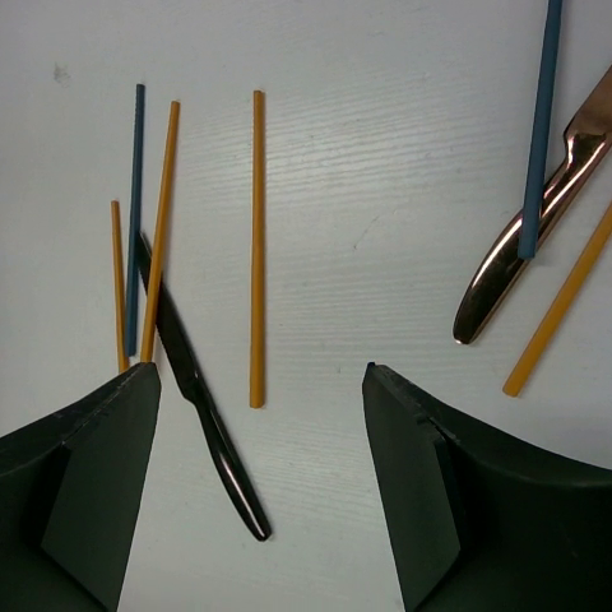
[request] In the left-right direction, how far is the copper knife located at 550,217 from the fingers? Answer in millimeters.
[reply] Maybe 127 millimeters right.
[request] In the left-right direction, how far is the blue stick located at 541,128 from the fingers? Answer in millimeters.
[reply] Maybe 121 millimeters right.
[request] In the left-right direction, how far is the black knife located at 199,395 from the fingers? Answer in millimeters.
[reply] Maybe 39 millimeters left.
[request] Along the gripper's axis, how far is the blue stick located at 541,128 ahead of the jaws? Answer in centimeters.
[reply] 11.7 centimeters along the approach axis.
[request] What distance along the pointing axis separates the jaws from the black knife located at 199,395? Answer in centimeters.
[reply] 8.6 centimeters.
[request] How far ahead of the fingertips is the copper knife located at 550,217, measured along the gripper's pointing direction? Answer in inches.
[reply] 3.6 inches.
